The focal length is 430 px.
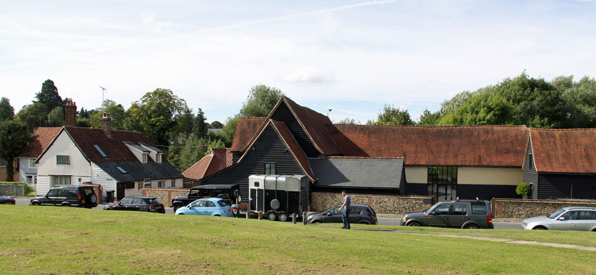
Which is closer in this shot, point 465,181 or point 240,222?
point 240,222

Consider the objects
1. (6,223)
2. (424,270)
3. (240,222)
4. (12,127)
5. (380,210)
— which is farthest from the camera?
(12,127)

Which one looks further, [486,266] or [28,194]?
[28,194]

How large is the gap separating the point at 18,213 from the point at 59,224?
13.5 ft

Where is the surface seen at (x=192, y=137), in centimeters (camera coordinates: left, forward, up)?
(1595, 6569, 0)

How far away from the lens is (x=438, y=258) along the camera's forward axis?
1113cm

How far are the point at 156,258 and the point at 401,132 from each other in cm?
3456

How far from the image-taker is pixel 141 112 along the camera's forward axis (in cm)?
6750

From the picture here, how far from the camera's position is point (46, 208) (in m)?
19.9

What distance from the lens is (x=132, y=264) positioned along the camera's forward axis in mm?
9156

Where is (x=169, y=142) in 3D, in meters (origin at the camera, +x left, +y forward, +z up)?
(22.01, 74.12, -0.94)

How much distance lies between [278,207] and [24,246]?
1620 cm

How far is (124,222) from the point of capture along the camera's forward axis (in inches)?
586

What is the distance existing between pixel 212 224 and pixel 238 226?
1023 millimetres

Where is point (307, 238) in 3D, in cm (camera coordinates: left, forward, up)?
(-28, 1316, -308)

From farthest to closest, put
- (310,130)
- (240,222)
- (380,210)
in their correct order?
(310,130) > (380,210) > (240,222)

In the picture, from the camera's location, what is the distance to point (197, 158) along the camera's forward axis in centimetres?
6097

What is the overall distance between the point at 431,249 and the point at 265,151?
2119 cm

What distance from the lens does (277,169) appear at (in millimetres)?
32062

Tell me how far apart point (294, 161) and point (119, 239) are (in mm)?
20861

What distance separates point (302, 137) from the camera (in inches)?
1391

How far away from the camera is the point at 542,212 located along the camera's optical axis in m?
26.6

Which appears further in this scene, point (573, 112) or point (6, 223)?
point (573, 112)
